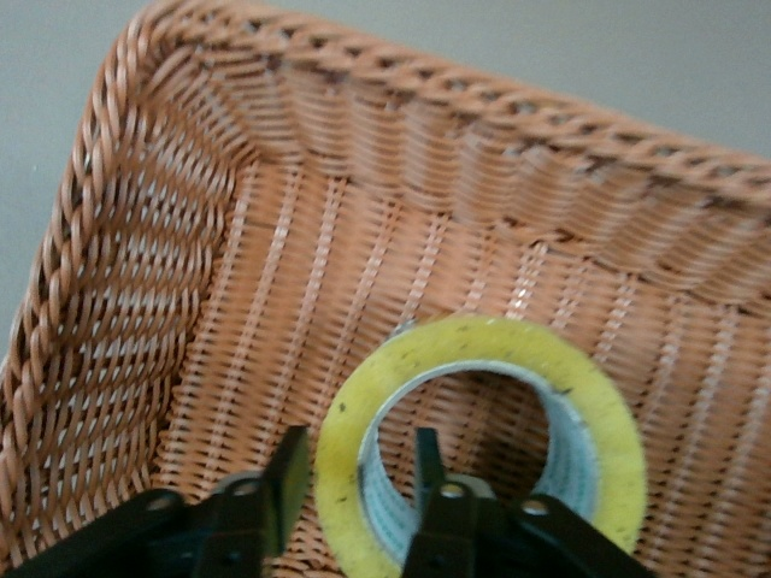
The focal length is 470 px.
how far ahead along the gripper direction is the basket seen at 293,186
[cm] Leave out the unit. -> 5.9
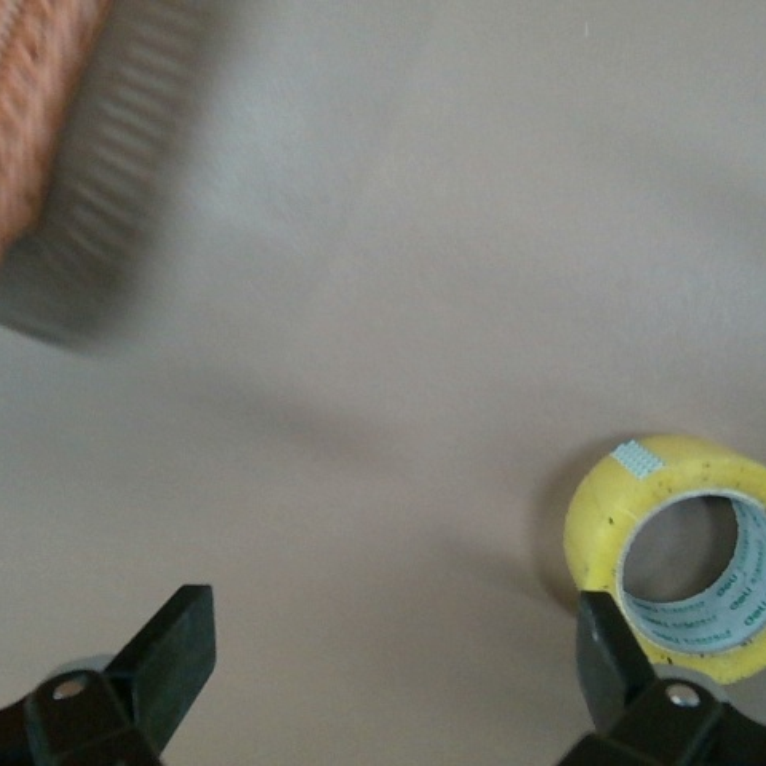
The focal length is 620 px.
how far ahead along the gripper direction is the tape seen at 726,631
[cm] Leave out the unit. -> 13.0
